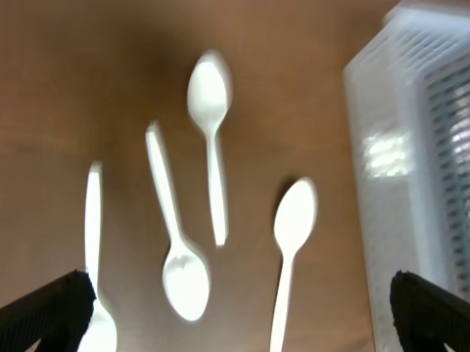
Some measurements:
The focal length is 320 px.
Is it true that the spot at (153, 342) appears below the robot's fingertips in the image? yes
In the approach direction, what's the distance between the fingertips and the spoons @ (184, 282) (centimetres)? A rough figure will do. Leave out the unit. 13
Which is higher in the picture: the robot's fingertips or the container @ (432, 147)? the container @ (432, 147)
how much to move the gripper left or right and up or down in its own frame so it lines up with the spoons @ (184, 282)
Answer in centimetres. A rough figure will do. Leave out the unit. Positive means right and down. [-5, 13]
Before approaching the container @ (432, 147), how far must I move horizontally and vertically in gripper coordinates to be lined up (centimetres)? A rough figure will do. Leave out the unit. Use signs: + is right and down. [22, 6]
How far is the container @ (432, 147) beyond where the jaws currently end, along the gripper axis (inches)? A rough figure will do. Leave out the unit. 11
